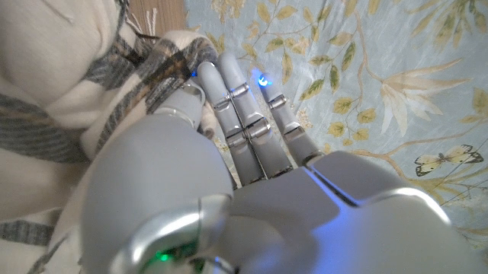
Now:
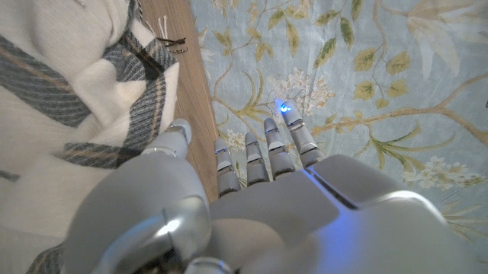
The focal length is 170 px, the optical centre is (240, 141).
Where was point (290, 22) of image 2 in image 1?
[287, 53]
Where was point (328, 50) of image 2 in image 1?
[315, 88]
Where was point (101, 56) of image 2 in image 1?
[86, 74]
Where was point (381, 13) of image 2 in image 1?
[364, 73]
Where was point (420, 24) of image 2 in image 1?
[389, 92]
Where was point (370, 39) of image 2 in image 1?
[351, 90]
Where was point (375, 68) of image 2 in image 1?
[349, 114]
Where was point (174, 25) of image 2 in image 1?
[164, 19]
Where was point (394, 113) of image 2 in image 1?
[354, 152]
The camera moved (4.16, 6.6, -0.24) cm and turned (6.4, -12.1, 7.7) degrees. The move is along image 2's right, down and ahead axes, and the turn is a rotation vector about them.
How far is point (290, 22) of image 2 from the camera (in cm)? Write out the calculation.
Match in image 1: (287, 53)
Lens distortion: small, but non-square pixels can throw off triangulation
Estimated depth ≈ 29.8 cm
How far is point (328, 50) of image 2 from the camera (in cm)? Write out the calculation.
Match in image 1: (315, 88)
Lens distortion: small, but non-square pixels can throw off triangulation
Estimated depth ≈ 29.5 cm
